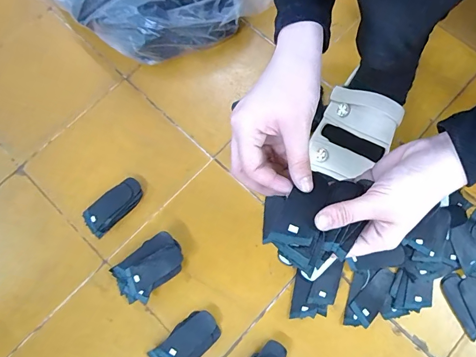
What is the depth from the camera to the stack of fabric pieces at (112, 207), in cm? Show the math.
Opposite edges: (88, 227), (139, 182)
True span parallel to the image plane ≈ 9.5 cm
Span in the image = sqrt((139 - 88)^2 + (227 - 182)^2) = 68 px
Focal length ≈ 360 px
Depth = focal length * true span / span in the image = 360 * 9.5 / 68 = 50.3 cm
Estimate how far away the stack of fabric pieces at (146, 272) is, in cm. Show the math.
Opposite edges: (120, 293), (180, 245)
True span parallel to the image plane ≈ 9.9 cm
Span in the image = sqrt((180 - 120)^2 + (293 - 245)^2) = 77 px
Depth = focal length * true span / span in the image = 360 * 9.9 / 77 = 46.3 cm
